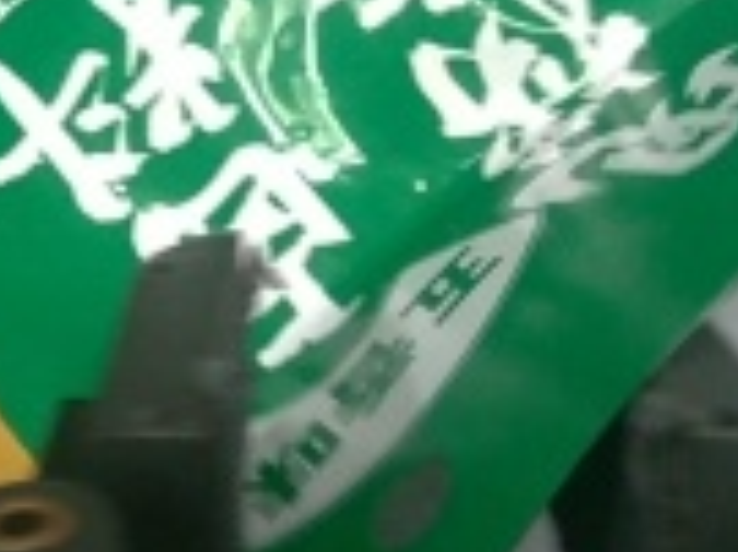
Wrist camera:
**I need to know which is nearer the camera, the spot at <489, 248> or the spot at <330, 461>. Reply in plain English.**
The spot at <330, 461> is nearer the lens.

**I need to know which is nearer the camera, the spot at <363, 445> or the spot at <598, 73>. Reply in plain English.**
The spot at <363, 445> is nearer the lens.

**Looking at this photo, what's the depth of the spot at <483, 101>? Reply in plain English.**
Estimated at 12.8cm.

